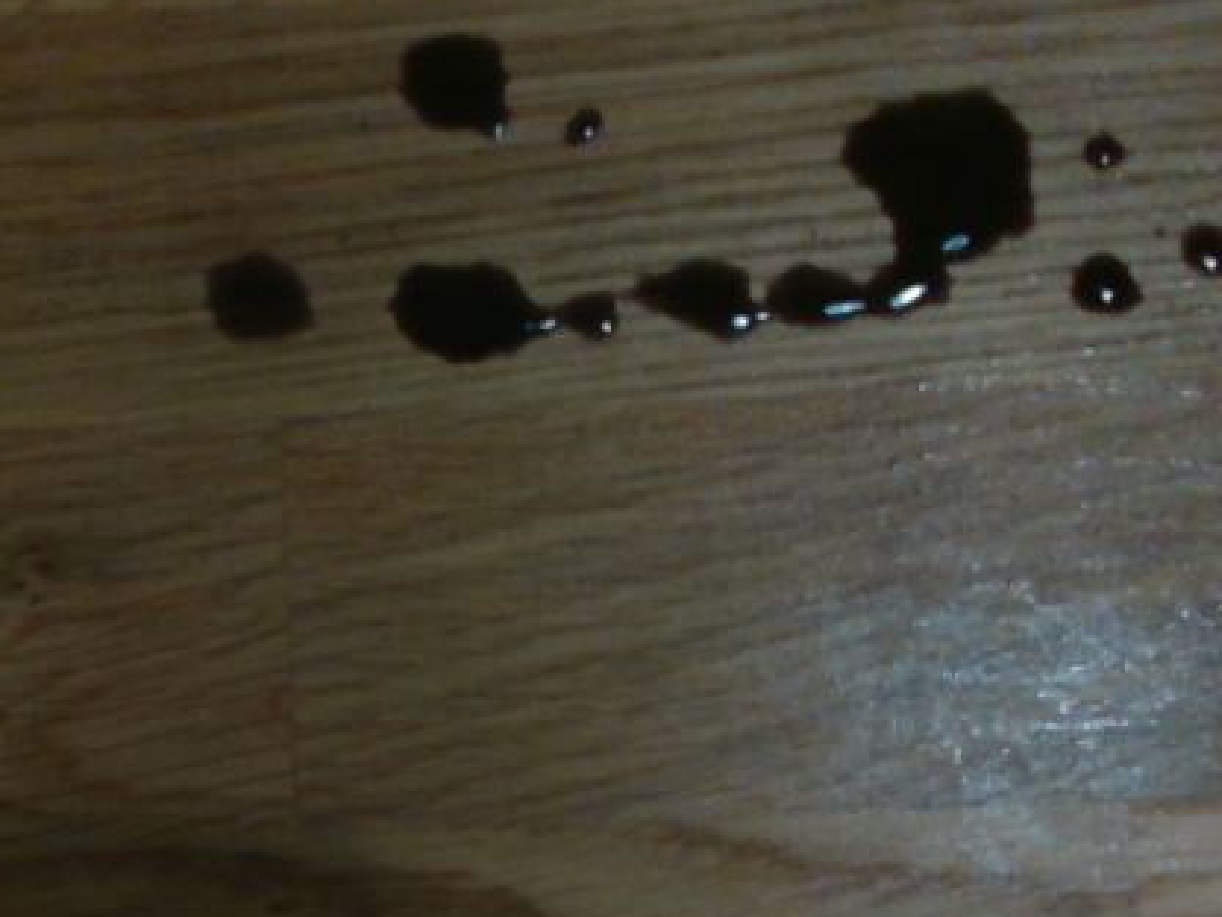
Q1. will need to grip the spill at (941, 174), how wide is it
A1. My estimate is 0.019 meters.

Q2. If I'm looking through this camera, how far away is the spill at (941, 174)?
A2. The spill at (941, 174) sits about 0.208 meters away.

